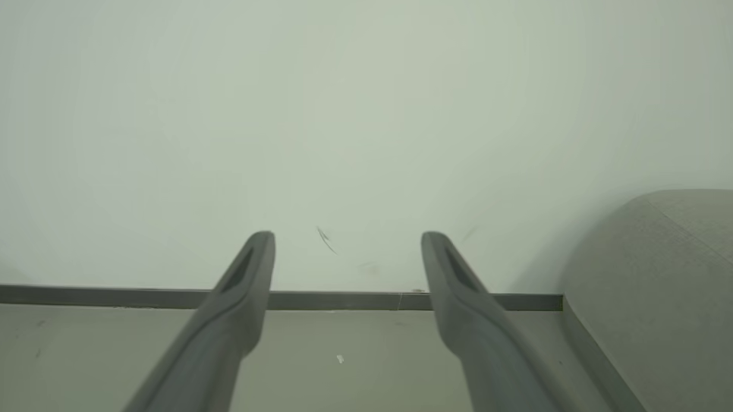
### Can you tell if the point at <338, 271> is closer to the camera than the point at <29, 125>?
no

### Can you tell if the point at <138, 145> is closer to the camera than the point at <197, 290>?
yes

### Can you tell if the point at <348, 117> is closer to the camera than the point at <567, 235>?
yes

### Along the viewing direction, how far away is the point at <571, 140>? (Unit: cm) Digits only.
58.0

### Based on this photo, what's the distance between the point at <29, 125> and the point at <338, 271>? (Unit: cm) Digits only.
53.7

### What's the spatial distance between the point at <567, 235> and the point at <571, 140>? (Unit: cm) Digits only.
19.9

